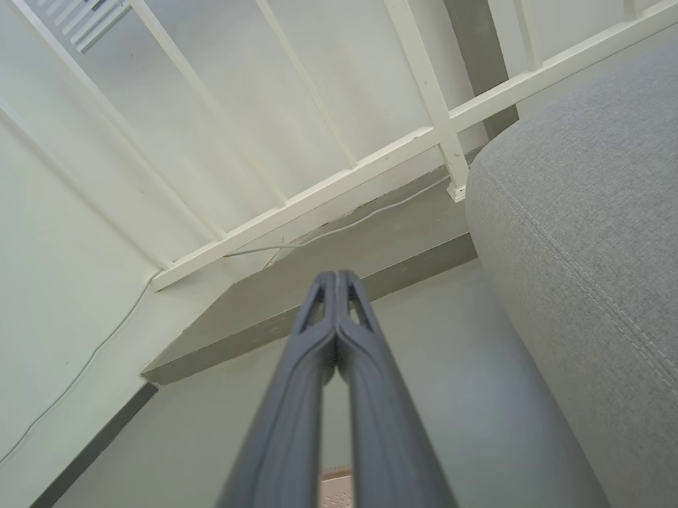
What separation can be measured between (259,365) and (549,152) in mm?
741

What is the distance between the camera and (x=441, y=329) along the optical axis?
655mm

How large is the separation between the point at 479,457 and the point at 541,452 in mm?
78

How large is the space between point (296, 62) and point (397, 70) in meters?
0.33

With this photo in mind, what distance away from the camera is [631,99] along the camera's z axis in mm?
302

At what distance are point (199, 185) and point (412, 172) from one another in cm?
62.8

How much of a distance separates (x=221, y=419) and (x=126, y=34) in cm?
94.6

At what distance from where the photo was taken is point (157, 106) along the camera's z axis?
887 mm

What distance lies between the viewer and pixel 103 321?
2.823 feet

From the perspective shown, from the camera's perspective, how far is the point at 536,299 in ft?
0.97

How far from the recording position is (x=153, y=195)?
2.993 feet

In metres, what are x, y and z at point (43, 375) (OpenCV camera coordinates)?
(-0.724, 0.298, 0.786)

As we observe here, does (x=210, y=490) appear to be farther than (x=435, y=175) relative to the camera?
No

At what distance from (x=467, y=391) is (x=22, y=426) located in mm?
1016

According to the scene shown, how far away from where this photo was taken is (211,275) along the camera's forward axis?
1.04 m

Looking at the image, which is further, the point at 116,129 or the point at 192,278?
the point at 192,278

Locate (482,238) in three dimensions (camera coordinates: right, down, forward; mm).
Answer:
(173, -18, 420)

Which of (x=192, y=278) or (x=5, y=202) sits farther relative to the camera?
(x=192, y=278)

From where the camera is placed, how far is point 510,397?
20.01 inches

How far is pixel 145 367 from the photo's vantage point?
37.29 inches

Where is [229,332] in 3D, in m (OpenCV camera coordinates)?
(-0.284, 0.205, 0.877)
